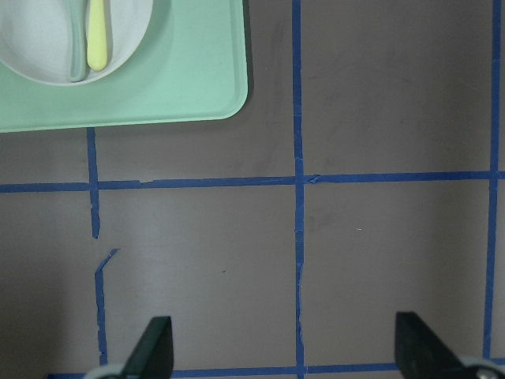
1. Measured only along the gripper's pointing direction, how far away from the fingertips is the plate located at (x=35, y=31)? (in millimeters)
276 mm
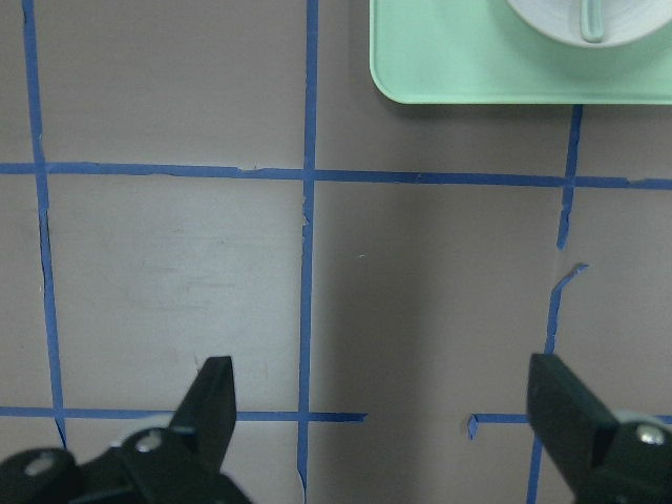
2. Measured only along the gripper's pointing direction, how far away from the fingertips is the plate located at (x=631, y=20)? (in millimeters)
300 mm
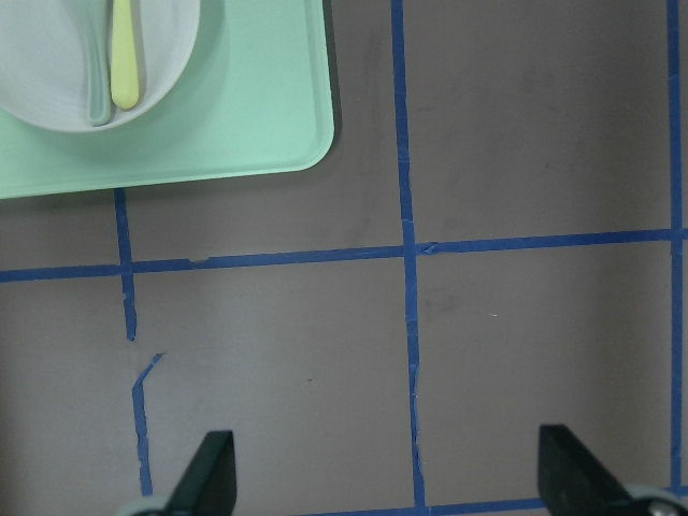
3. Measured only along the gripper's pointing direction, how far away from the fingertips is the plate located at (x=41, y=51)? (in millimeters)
271 mm
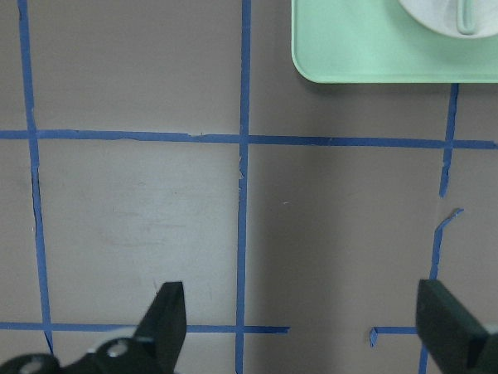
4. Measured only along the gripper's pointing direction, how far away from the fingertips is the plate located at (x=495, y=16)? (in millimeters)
303 mm
